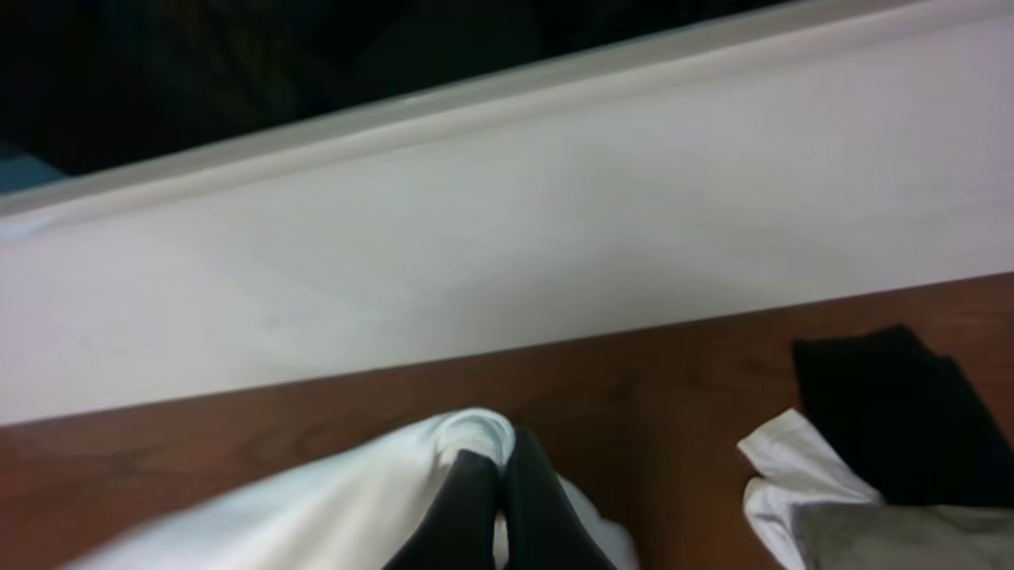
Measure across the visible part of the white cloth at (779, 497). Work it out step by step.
True size ≈ 11.9 cm
Endpoints: (750, 524), (833, 451)
Size in the image = √((833 − 750)² + (524 − 451)²) = 111 px
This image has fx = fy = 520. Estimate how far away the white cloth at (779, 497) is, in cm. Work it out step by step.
Depth = focal length × true size ÷ size in the image = 520 × 11.9 ÷ 111 = 55.7 cm
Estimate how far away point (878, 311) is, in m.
0.638
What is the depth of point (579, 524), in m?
0.064
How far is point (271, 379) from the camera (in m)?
0.785
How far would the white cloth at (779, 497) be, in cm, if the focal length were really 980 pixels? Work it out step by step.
Depth = focal length × true size ÷ size in the image = 980 × 11.9 ÷ 111 = 105.1 cm
